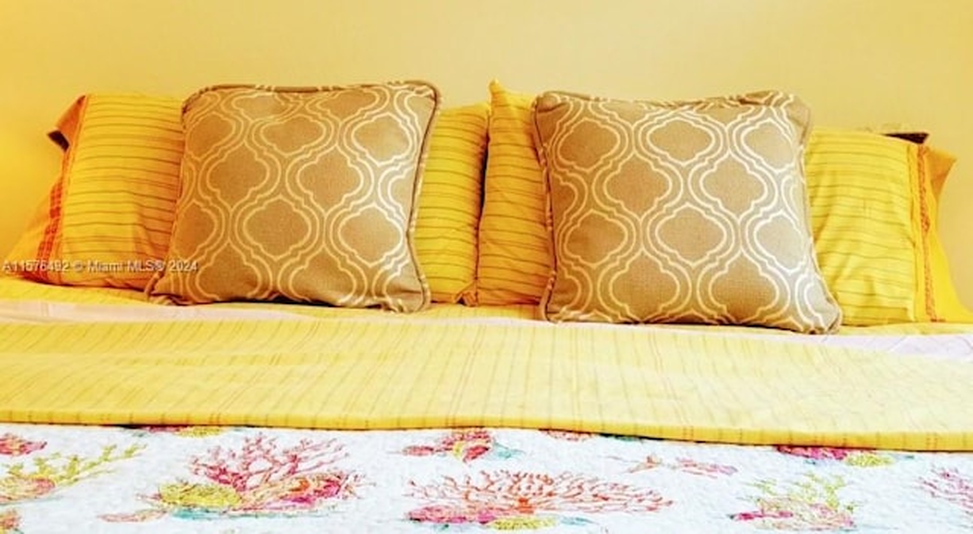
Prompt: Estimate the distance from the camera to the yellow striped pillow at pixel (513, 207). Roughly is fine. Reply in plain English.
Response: It's about 2.7 m away.

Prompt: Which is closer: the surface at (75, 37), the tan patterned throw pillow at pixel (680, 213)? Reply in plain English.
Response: Closer: the tan patterned throw pillow at pixel (680, 213)

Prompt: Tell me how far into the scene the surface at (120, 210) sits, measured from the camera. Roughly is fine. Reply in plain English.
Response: Roughly 2.7 m from the viewpoint.

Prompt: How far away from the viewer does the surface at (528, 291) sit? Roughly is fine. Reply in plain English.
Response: The depth is 2.6 m.

